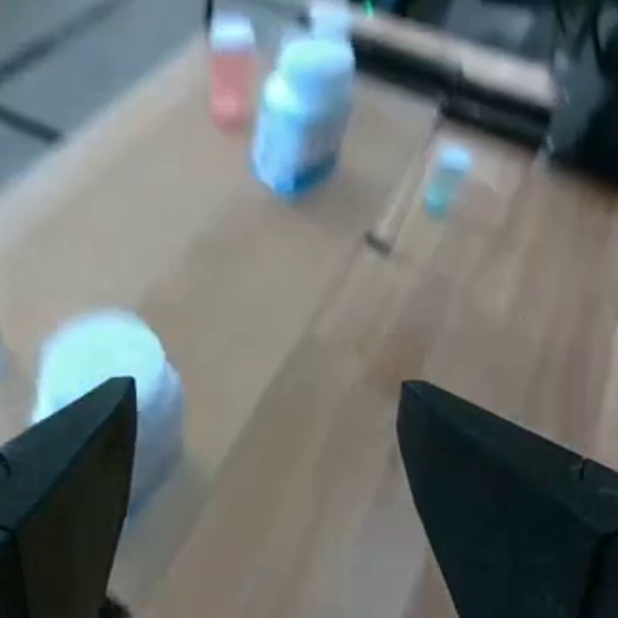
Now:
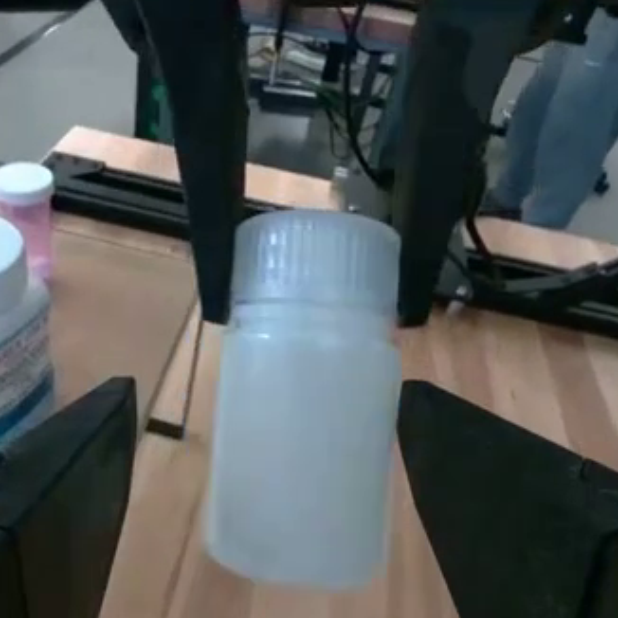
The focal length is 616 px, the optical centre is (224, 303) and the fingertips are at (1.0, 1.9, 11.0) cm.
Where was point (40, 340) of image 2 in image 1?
[343, 125]
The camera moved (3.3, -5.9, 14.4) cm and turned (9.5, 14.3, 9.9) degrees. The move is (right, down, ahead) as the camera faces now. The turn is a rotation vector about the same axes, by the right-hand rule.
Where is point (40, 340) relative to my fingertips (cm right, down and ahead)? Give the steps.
Same point in image 1: (343, 125)
Lens distortion: small
Without the rotation = (343, 125) rotated by (-9.5, -14.3, -9.9) degrees = (165, 229)
Shift in x = 165 - 40 = 125 px
Pixels from centre = 165 - 224 = -59 px
Depth = (focal length * move right - pixels from centre * move ahead) / shift = (616 * 3.3 - (-59) * 14.4) / 125 = (2032.8 - (-849.6)) / 125 = 2882.4 / 125 = 23.1 cm
Right of the camera = (x - centre x) * depth / focal length = (40 - 224) * 23.1 / 616 = -6.9 cm
Down from the camera = (y - centre y) * depth / focal length = (340 - 303) * 23.1 / 616 = 1.4 cm
From the fingertips = (right, down, depth) - fingertips = (-6.9, 1.4, 23.1) - (1.0, 1.9, 11.0) = (-7.9, -0.5, 12.1) cm
Would closing now pinch that exact spot? no
